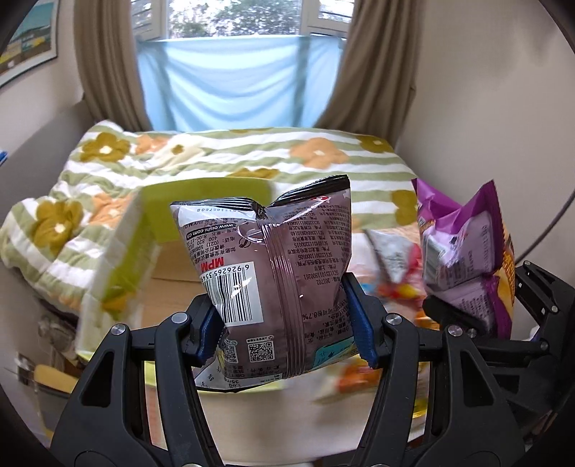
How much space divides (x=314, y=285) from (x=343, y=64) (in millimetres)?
1406

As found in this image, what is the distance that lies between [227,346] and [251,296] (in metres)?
0.025

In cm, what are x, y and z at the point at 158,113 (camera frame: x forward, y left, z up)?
(120.0, 88.0, 74.2)

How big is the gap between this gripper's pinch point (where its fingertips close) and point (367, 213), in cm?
70.9

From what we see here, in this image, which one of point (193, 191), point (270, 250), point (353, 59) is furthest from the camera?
point (353, 59)

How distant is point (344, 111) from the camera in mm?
1254

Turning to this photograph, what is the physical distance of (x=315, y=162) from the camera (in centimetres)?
100.3

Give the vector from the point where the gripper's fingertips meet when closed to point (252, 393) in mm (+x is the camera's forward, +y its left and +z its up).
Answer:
(108, 47, -207)

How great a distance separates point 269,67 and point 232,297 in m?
1.409

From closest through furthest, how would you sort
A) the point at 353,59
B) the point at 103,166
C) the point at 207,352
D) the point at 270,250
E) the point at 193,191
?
the point at 207,352, the point at 270,250, the point at 193,191, the point at 103,166, the point at 353,59

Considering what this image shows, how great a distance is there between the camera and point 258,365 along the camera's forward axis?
3.21 inches

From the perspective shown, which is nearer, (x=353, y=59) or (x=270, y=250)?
(x=270, y=250)

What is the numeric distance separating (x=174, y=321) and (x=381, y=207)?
0.844 m

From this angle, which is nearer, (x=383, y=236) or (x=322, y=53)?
(x=383, y=236)

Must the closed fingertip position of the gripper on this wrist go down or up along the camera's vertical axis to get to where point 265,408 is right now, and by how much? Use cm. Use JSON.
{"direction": "down", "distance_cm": 22.4}

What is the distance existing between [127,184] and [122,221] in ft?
2.355

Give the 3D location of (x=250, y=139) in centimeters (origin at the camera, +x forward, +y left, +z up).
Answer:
(108.9, 18.9, 42.5)

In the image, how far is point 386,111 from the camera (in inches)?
47.75

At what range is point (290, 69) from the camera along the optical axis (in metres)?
1.123

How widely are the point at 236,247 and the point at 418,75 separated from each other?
4.985ft

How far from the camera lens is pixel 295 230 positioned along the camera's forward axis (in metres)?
0.097

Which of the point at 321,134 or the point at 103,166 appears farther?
the point at 321,134

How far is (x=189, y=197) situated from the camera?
1.183 ft

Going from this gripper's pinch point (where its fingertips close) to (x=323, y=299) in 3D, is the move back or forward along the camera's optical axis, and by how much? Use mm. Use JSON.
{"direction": "back", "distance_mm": 40}

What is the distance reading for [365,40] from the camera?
2.947 feet

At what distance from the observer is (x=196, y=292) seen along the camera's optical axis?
33.6 cm

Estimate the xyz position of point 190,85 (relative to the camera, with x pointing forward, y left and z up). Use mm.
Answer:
(1114, 608, 861)
